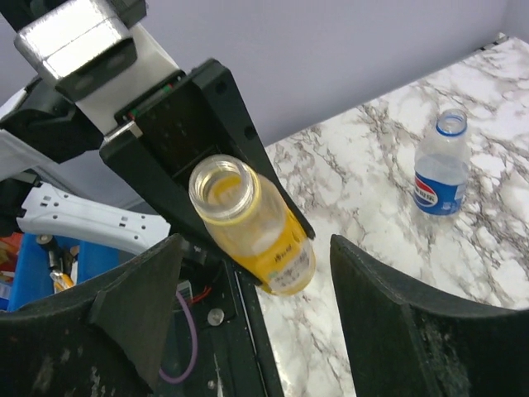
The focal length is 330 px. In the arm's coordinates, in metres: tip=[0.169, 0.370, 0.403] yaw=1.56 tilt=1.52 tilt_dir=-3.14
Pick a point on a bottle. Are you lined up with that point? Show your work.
Bottle: at (249, 219)
Where the gripper would land if lowered straight down: (344, 378)
Gap right in the image ≈ 0.001 m
Gap up in the image ≈ 0.006 m
Image right, in the arm's axes = (cos(yaw), sin(yaw)) = (cos(1.56), sin(1.56)) = (0.011, 1.000)
Image up, in the arm's axes = (-sin(yaw), cos(yaw)) = (-1.000, 0.011)
Move = gap right · image right + gap up · image up = 0.001 · (0.011, 1.000) + 0.006 · (-1.000, 0.011) = (-0.006, 0.001) m
Goal = tip + move = (0.169, 0.370) + (-0.006, 0.001) = (0.163, 0.371) m
Distance to move = √((-0.006)² + 0.001²) = 0.006 m
Lined up (within 0.02 m)? 0.006 < 0.02, so yes
